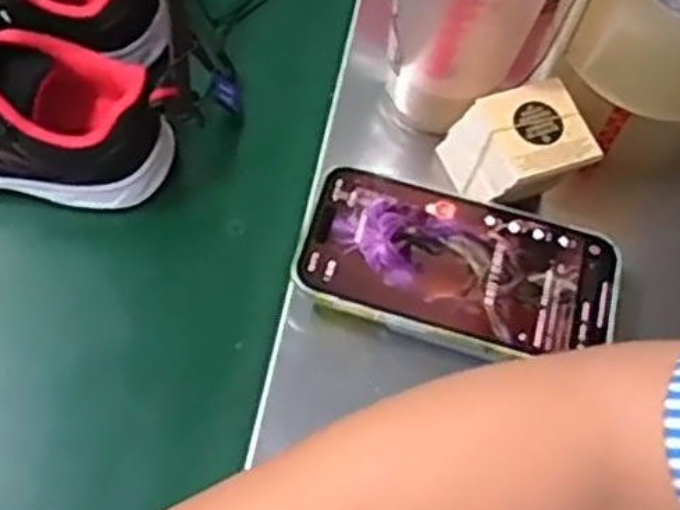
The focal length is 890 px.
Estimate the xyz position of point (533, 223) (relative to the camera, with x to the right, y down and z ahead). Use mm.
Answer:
(94, -16, 436)

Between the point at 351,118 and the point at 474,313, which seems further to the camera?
the point at 351,118

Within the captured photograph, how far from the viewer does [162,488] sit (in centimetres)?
43.2

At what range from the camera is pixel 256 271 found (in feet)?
1.51

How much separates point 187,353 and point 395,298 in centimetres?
11.1

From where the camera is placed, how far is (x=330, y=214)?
0.43 m

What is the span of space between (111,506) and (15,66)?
222 mm

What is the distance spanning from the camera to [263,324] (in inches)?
17.63

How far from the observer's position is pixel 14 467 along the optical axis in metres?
0.42

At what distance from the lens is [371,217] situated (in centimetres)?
43.1

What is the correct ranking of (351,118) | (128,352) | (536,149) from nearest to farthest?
(536,149) < (128,352) < (351,118)

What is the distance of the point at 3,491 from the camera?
1.372ft

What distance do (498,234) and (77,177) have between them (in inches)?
8.40

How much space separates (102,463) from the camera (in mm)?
431

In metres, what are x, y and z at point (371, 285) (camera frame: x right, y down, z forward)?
(0.015, 0.014, 0.418)

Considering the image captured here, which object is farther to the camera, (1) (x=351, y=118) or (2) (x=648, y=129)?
(1) (x=351, y=118)

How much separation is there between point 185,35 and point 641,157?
247 mm

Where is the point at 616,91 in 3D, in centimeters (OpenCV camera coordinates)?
(13.5, -8.0, 43.7)

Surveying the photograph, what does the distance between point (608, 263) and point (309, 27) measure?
0.761 ft

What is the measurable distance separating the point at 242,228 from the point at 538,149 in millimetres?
162

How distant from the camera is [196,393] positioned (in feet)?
1.46

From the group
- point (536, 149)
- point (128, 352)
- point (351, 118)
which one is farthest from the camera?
point (351, 118)
